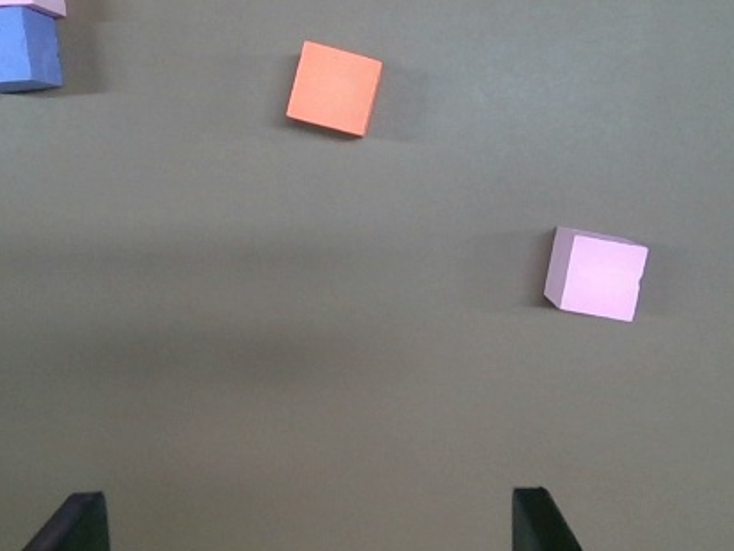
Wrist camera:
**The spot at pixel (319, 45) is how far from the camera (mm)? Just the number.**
521

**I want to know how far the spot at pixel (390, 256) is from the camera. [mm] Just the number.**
608

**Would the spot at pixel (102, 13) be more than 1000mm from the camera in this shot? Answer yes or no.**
No

